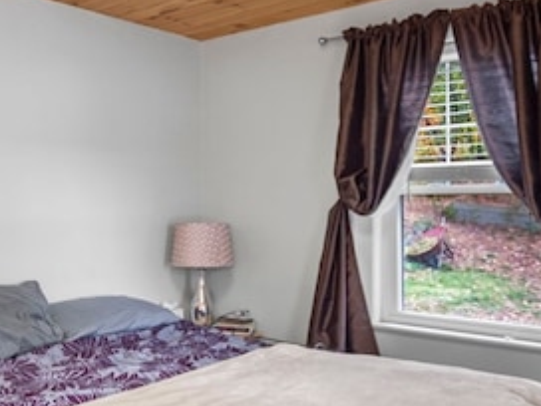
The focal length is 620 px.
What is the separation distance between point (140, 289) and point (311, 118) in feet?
4.49

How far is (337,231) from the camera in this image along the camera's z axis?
10.9 feet

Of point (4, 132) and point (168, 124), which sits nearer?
point (4, 132)

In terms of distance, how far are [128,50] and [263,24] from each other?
2.62 feet

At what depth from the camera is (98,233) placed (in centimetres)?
328

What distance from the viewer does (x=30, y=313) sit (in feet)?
8.43

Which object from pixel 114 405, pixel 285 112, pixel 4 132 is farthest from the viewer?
pixel 285 112

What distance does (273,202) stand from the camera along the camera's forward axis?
12.0ft

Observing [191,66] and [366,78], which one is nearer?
[366,78]

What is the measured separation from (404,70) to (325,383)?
5.52ft

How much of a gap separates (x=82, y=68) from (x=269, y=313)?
1.74 metres

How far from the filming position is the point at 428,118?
3.25 m

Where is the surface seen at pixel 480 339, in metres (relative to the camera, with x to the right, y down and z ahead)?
(0.95, 0.64, 2.98)

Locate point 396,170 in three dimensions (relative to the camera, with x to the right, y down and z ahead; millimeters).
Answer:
(602, -155, 3161)

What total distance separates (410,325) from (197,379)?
1474 millimetres

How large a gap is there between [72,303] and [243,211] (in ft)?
4.10

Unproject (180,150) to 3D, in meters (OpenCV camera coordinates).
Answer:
(-0.57, -0.32, 3.82)

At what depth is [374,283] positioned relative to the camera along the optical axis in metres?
3.31

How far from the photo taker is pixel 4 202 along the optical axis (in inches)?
111

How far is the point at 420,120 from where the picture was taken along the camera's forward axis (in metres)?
3.16

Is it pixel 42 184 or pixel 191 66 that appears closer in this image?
pixel 42 184

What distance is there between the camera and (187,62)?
3907 mm

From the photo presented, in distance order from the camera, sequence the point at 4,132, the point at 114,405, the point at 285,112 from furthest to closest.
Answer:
the point at 285,112
the point at 4,132
the point at 114,405
